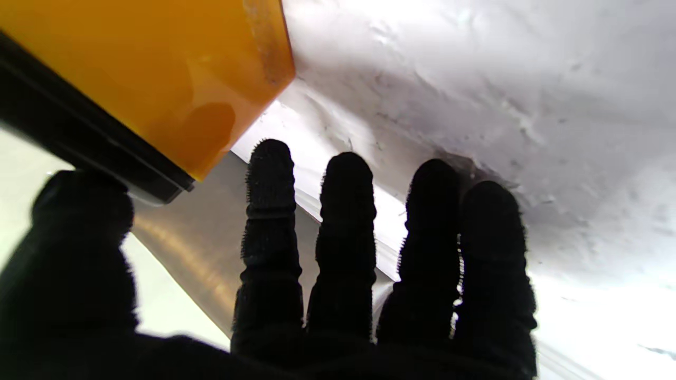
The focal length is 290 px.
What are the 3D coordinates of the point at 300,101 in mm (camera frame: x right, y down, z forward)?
(-17, -46, 141)

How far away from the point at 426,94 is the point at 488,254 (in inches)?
1.97

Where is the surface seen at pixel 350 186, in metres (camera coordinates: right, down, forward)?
(0.005, -0.003, 0.095)

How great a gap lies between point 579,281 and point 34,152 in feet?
2.225

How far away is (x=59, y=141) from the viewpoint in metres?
0.067

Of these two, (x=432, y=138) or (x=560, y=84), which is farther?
(x=432, y=138)

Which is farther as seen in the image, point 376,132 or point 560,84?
point 376,132

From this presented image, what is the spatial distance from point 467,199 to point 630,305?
0.219ft

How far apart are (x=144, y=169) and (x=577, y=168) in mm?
120

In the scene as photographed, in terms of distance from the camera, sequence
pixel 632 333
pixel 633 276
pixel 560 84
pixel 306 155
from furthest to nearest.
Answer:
pixel 306 155
pixel 632 333
pixel 633 276
pixel 560 84

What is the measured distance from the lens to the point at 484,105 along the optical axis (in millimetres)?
72

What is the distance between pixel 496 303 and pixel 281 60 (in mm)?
112

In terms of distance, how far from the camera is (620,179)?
6.3 centimetres

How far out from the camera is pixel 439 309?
0.303ft

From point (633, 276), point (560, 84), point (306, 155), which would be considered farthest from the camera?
point (306, 155)

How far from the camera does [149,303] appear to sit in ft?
1.237

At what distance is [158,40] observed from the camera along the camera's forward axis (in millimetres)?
74

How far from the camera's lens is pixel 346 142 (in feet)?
0.470

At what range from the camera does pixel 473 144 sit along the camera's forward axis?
0.085 meters

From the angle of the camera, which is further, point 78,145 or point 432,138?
point 432,138

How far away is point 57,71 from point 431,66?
0.085 meters

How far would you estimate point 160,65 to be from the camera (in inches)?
3.06

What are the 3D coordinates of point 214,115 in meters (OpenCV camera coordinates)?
(-0.043, -0.028, 0.103)
